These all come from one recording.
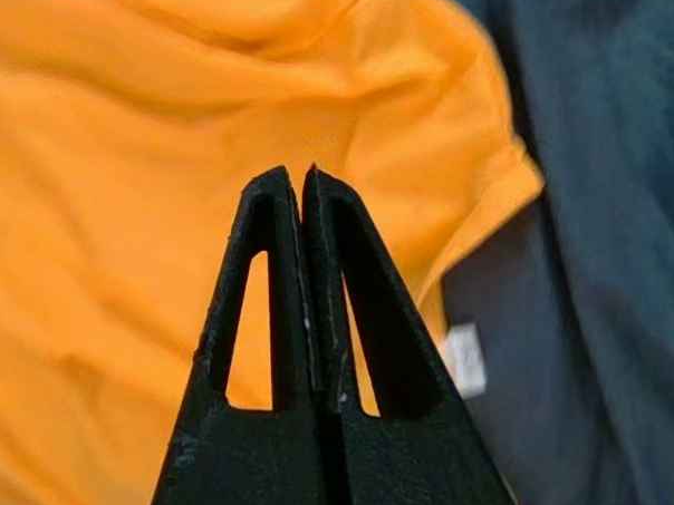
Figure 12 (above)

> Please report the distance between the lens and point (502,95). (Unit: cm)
30.3 cm.
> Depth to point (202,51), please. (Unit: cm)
31.9 cm.
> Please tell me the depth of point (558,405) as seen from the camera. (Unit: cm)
30.5 cm.
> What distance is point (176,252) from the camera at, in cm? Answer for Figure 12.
33.0 cm.
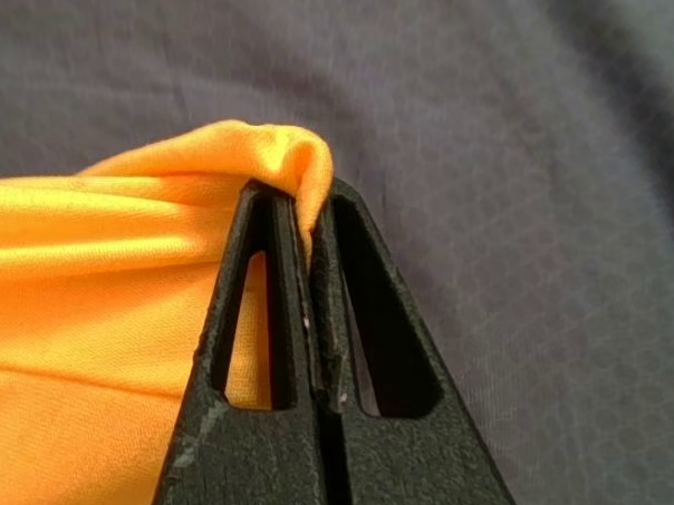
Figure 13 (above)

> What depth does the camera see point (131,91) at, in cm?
20.3 cm.
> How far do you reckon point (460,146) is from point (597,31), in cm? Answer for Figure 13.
6.3 cm.
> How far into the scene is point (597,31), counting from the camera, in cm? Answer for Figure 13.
23.8 cm.
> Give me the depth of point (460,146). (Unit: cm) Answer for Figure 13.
22.0 cm.
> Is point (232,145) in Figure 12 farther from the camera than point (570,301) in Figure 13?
Yes.
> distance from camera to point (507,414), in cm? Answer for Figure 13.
20.2 cm.
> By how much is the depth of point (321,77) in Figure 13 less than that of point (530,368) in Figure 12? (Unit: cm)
8.9 cm.
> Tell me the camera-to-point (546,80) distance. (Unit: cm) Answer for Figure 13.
23.0 cm.
